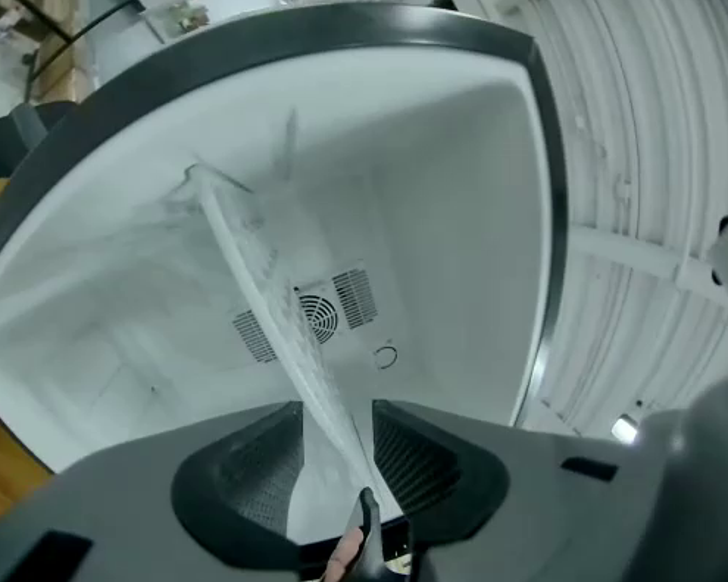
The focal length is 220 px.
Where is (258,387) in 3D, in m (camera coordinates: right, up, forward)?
(-0.155, -0.143, 0.290)

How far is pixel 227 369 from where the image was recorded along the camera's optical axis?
26.6 centimetres

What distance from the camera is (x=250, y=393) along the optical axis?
288 millimetres

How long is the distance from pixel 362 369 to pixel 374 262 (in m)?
0.166

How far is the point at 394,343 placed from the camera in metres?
0.330

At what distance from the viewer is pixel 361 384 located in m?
0.338

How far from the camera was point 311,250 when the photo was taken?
0.250m

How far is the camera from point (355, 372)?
327 mm

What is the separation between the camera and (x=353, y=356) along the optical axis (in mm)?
317

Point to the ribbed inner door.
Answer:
[664, 149]

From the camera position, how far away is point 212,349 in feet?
0.822

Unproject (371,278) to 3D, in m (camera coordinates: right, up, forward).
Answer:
(0.010, 0.016, 0.284)
